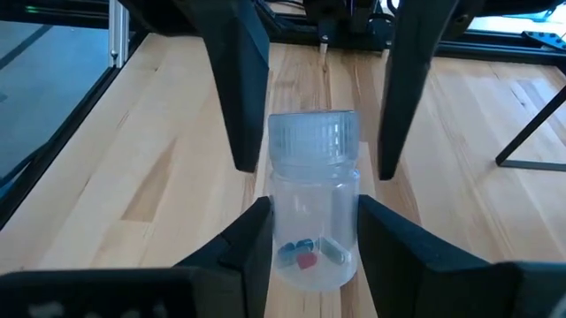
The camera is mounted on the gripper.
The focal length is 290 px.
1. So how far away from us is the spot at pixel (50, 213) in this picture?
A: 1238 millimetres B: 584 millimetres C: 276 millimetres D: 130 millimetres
C
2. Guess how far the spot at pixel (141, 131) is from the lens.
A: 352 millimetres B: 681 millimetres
A
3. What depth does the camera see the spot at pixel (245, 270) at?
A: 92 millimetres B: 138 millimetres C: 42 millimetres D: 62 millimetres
D
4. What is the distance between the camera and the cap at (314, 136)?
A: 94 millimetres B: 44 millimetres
A
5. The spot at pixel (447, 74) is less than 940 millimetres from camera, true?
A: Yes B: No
A
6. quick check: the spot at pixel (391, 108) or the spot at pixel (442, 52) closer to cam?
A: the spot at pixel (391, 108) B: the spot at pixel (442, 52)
A
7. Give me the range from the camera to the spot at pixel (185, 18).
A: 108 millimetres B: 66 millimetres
A
